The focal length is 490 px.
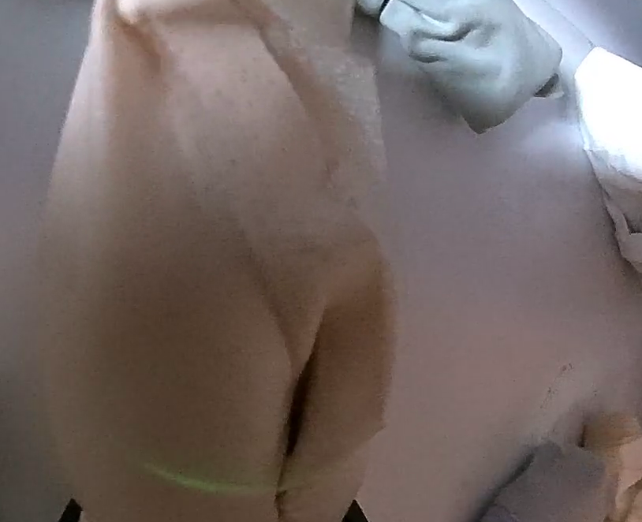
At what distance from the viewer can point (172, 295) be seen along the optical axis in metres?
0.067

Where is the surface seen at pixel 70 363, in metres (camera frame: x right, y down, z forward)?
(-0.040, 0.015, 0.068)

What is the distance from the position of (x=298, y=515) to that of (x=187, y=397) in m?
0.033

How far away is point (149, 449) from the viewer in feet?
0.228

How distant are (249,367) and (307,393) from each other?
1.1cm

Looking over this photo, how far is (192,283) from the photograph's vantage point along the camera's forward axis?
67mm

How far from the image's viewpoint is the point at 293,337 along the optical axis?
2.73 inches

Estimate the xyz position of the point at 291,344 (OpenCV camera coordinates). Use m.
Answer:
(-0.004, 0.012, 0.070)

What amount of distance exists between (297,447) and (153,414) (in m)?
0.025

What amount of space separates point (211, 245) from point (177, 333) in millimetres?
14

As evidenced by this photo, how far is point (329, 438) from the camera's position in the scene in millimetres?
77

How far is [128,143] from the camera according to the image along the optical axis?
0.215 feet

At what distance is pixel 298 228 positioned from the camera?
0.221 ft

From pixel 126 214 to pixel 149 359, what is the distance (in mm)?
22

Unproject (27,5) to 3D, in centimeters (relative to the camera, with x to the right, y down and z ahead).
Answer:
(-8.3, -8.7, 11.7)

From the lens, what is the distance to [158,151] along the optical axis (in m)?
0.066

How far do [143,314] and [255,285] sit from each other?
1.7cm

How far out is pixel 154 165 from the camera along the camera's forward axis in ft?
0.216

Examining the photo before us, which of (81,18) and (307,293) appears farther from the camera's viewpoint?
(81,18)

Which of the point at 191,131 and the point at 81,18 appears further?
the point at 81,18
